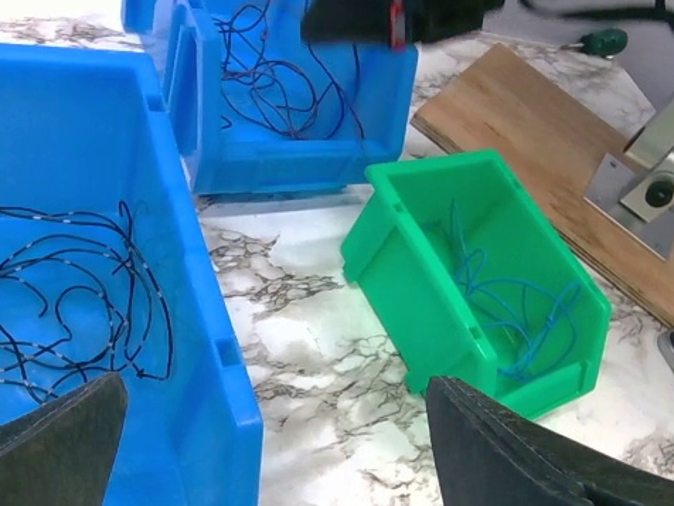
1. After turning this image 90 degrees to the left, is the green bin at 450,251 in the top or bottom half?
top
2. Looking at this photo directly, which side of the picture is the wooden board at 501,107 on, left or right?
right
